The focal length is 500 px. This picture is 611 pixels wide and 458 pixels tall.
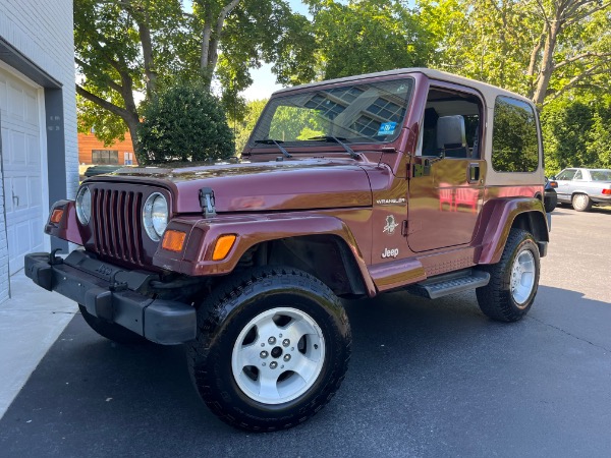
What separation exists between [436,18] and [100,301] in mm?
23671

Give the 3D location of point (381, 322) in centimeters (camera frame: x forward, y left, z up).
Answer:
(472, -72, -88)

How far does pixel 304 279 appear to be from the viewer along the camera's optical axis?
280 centimetres

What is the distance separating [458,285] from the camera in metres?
3.94

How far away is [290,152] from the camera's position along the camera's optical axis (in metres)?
4.04

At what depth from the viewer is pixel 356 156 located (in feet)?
11.7

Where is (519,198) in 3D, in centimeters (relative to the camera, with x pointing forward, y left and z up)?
(464, -200, 28)

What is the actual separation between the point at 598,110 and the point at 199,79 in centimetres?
1734

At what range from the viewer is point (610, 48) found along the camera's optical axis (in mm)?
20109

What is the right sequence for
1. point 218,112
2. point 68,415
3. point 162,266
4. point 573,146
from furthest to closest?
point 573,146 → point 218,112 → point 68,415 → point 162,266

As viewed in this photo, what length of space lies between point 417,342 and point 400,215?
134 cm

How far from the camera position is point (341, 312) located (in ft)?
9.50

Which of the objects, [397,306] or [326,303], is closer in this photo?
[326,303]

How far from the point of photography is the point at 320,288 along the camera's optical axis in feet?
9.28

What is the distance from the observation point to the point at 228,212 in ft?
8.77

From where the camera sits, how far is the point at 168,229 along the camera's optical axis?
2.51m

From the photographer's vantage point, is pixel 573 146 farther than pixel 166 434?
Yes

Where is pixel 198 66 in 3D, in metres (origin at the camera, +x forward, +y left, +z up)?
(17.34, 3.73, 5.65)

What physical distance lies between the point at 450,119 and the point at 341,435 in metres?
2.21

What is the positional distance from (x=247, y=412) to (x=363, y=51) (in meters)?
17.3

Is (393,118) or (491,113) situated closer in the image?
(393,118)

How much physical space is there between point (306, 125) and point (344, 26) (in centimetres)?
1591

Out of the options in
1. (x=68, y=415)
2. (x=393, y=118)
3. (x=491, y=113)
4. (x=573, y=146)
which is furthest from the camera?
(x=573, y=146)
